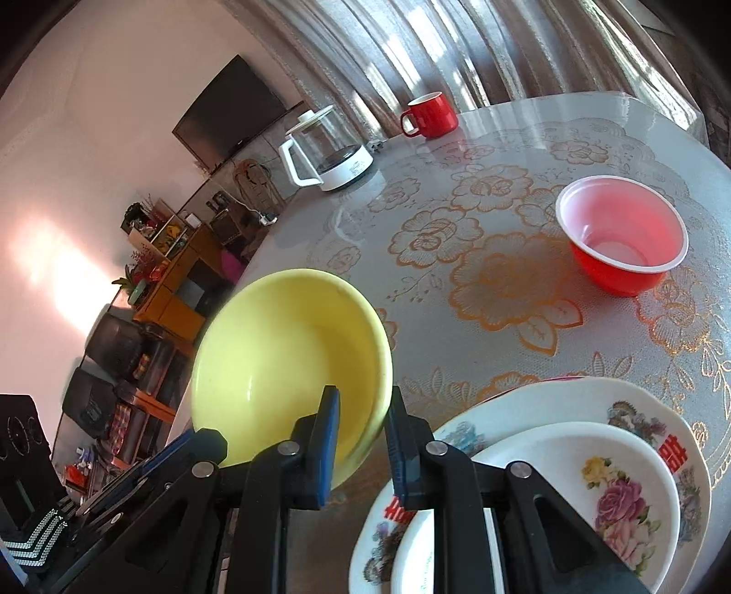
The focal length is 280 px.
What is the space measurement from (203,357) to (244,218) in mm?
2504

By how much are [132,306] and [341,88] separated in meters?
2.64

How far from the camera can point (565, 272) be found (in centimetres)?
18.5

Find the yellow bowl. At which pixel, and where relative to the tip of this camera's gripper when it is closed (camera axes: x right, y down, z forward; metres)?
(283, 347), offset (-0.046, -0.020, 0.033)

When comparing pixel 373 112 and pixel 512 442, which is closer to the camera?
pixel 512 442

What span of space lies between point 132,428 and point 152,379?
496 millimetres

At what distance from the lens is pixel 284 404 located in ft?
0.51

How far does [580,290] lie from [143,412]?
2.72 metres

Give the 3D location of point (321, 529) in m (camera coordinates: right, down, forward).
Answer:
(-0.028, 0.159, 0.167)

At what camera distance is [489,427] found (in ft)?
0.40

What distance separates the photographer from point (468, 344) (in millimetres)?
204

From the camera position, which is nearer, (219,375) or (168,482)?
(168,482)

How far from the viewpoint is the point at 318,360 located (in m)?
0.16

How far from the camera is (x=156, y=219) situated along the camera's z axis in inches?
94.10

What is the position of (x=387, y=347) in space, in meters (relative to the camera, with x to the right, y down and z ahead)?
(0.011, 0.011, 0.112)

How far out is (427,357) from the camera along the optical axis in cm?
21.7

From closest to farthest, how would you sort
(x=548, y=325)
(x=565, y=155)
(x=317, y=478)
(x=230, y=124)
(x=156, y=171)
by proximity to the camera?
(x=317, y=478), (x=548, y=325), (x=565, y=155), (x=230, y=124), (x=156, y=171)

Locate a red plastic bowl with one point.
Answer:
[622,238]

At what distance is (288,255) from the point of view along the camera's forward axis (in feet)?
1.57
